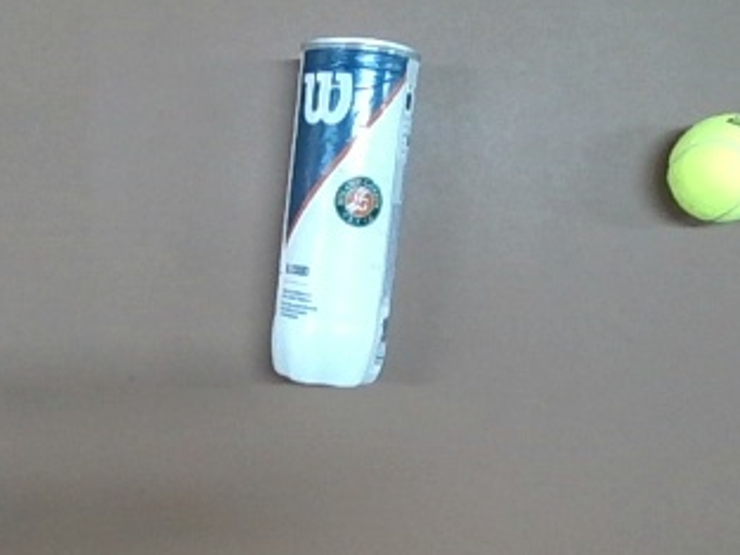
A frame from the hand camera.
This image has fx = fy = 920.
Width-wise, the can seen at [355, 93] comes in at 7.0 cm.
At its longest, the can seen at [355, 93] measures roughly 20.8 cm.
